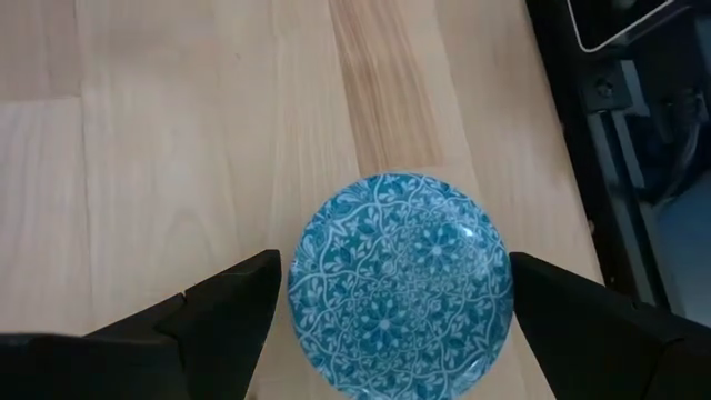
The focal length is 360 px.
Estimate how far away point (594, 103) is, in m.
0.159
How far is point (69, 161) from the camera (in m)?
0.124
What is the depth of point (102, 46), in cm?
13.3
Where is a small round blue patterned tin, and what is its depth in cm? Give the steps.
Position in the image: (401, 290)
Edges: (289, 286), (511, 286)
Size in pixels = 511 - 289 = 222 px
True size ≈ 6.2 cm
Distance from the camera = focal length * true size / size in pixels = 360 * 6.2 / 222 = 10.1 cm
